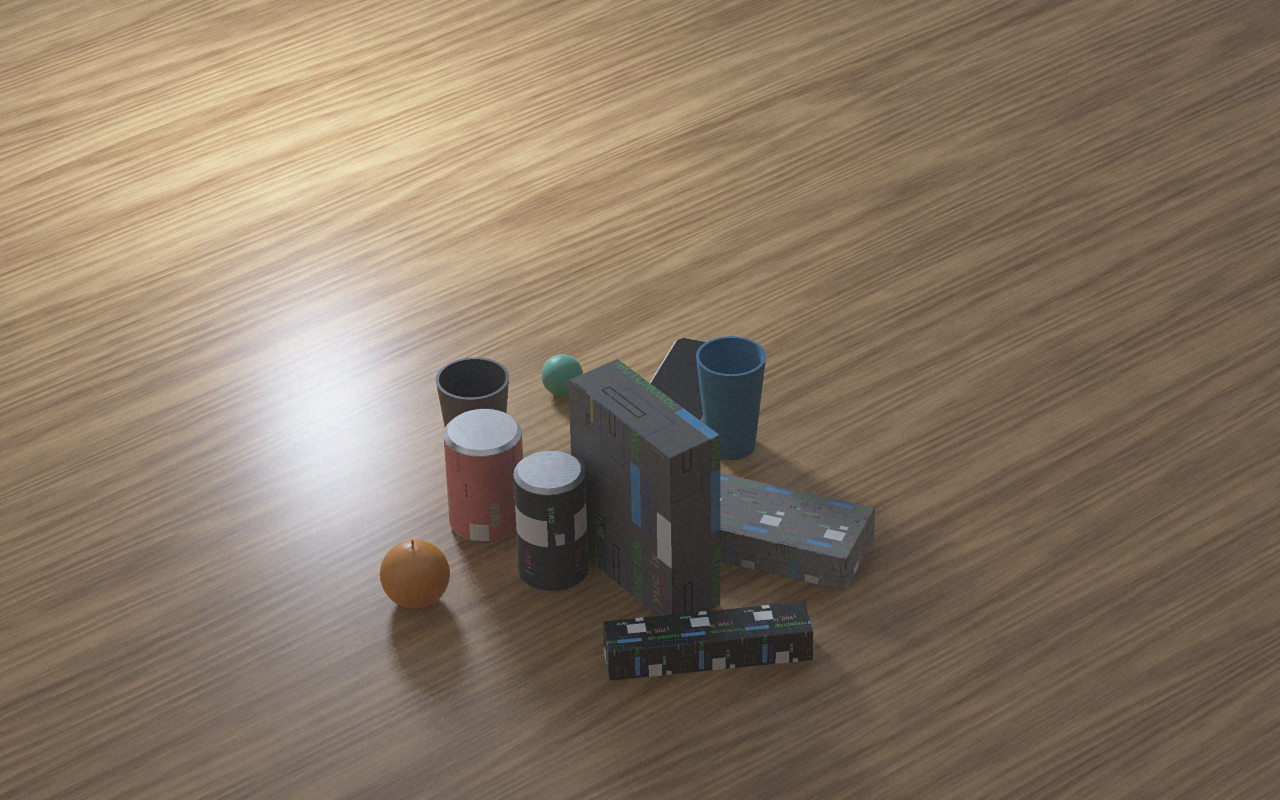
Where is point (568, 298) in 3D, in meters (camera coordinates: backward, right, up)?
(-3.281, -0.076, 0.108)

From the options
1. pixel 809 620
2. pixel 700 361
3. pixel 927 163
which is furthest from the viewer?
pixel 927 163

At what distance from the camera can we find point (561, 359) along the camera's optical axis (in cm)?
311.2

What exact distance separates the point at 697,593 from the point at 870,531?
195 millimetres

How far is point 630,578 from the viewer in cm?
285.8

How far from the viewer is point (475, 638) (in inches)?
111.08

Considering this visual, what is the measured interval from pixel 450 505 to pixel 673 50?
3.187 feet

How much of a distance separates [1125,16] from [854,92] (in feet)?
1.266

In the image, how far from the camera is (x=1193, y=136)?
11.594 ft

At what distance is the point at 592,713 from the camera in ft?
8.970

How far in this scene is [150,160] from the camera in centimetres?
353.0

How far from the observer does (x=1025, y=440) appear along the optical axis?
3.058 metres

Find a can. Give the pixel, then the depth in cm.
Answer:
(482, 473), 288.5 cm

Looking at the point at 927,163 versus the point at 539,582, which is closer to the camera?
the point at 539,582

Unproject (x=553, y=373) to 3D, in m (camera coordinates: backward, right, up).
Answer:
(-3.106, -0.088, 0.027)

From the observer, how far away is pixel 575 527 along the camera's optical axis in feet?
9.307

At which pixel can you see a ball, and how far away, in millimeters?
(560, 373), 3105 millimeters

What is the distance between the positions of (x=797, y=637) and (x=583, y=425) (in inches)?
10.92

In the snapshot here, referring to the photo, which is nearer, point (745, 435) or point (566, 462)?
point (566, 462)
